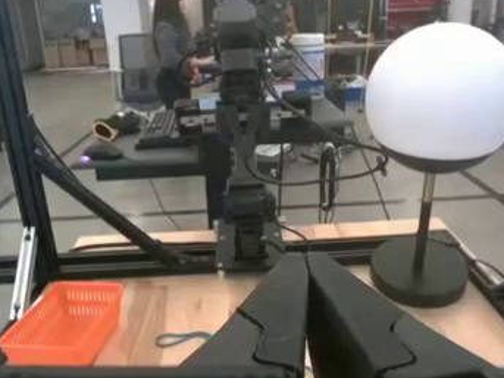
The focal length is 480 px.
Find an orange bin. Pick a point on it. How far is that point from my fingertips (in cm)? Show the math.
Where the fingertips would meet: pixel (305, 270), depth: about 10.9 cm
Orange bin: pixel (62, 331), depth: about 69.2 cm
Forward = object depth - fingertip depth = 69.2 - 10.9 = 58.3 cm
Right of the fingertips: about -29.6 cm
Down from the fingertips: about 18.9 cm
Straight-line distance = sqrt(forward^2 + right^2 + down^2) = sqrt(58.3^2 + (-29.6)^2 + 18.9^2) = 68.1 cm
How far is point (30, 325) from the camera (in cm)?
65.1
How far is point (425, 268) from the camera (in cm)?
76.3
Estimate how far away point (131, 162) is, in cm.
128.6
